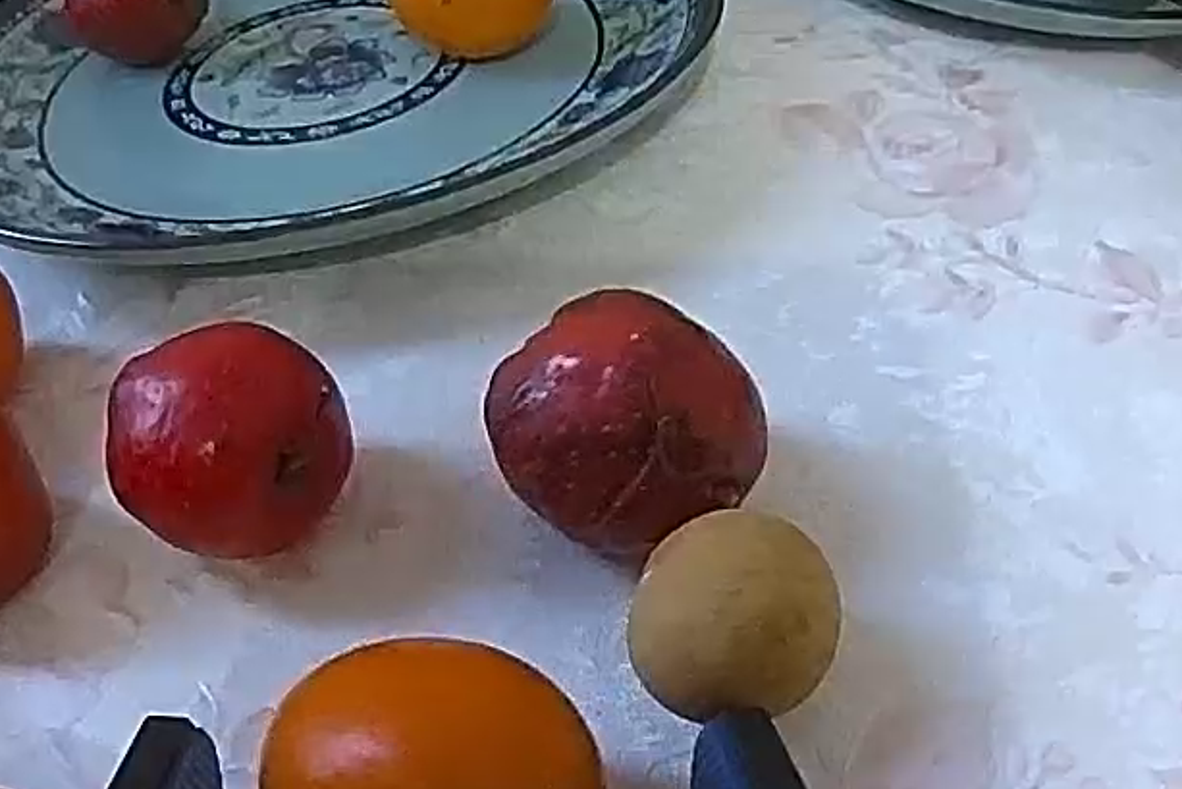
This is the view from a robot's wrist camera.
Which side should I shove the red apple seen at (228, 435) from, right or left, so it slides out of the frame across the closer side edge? right
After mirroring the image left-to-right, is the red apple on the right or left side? right
